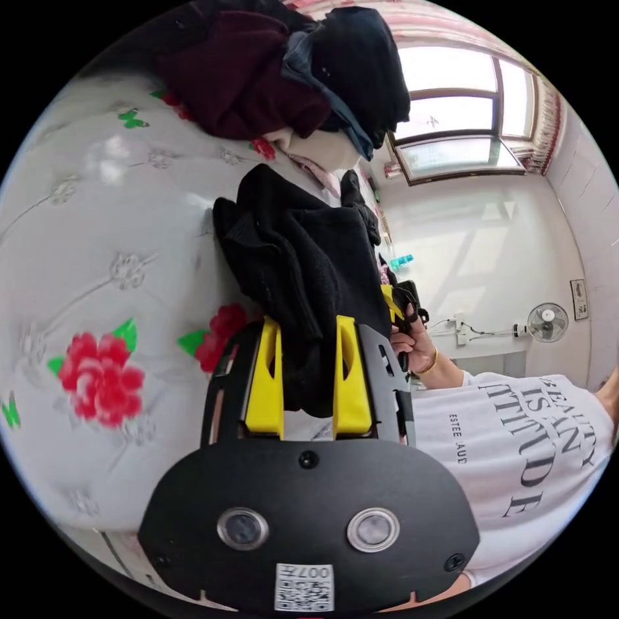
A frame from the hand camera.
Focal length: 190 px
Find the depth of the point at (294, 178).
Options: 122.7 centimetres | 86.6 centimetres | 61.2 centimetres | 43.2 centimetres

43.2 centimetres

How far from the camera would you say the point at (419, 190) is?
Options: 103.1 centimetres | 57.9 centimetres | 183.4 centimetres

183.4 centimetres

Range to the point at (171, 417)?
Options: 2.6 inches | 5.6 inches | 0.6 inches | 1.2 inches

5.6 inches

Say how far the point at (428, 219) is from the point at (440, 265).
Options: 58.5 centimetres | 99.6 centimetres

58.5 centimetres

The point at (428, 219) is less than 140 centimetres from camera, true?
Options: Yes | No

No

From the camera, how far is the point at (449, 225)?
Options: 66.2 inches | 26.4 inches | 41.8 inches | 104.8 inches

66.2 inches

